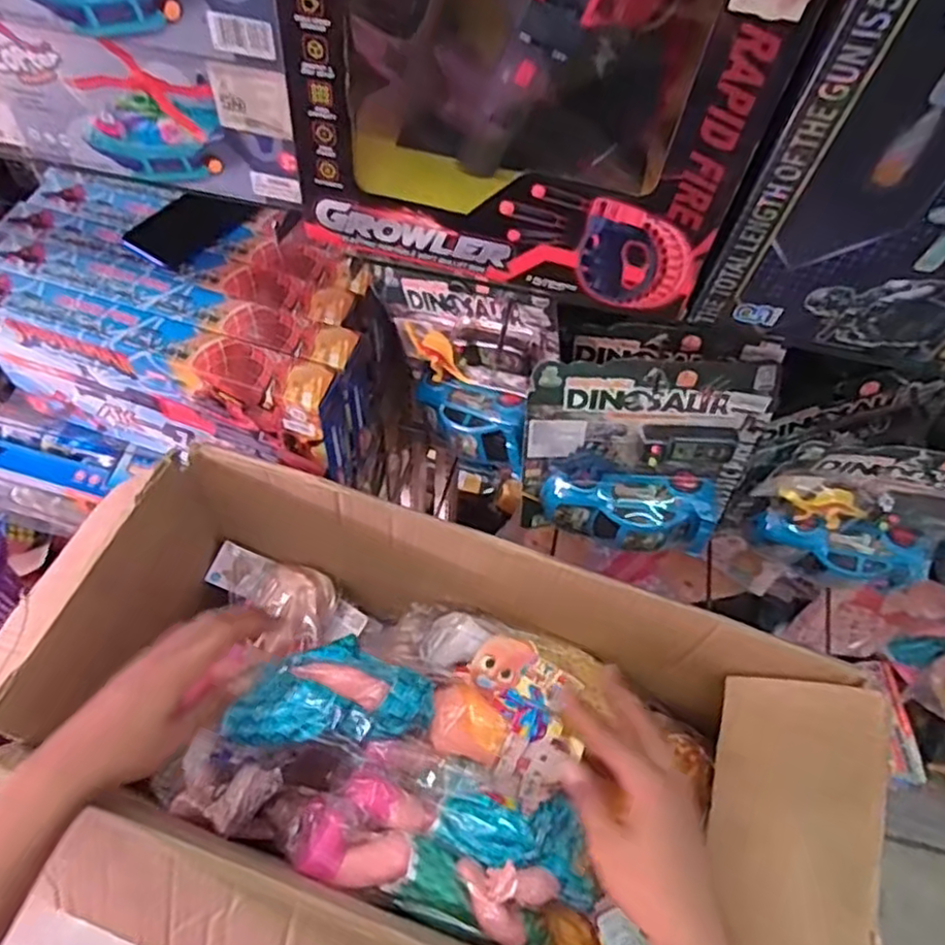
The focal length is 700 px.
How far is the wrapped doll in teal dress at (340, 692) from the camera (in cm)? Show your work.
Edge pixels: (222, 717), (433, 706)
Real size ≈ 18.6 cm
Apparent size = sqrt((433 - 222)^2 + (717 - 706)^2) = 211 px
Distance from the camera = focal length * real size / apparent size = 700 * 18.6 / 211 = 61.7 cm
